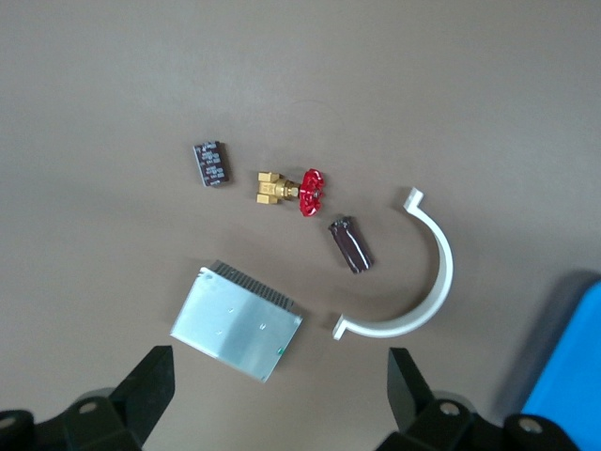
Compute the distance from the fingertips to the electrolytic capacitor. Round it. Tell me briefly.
I'd put it at 10 inches.
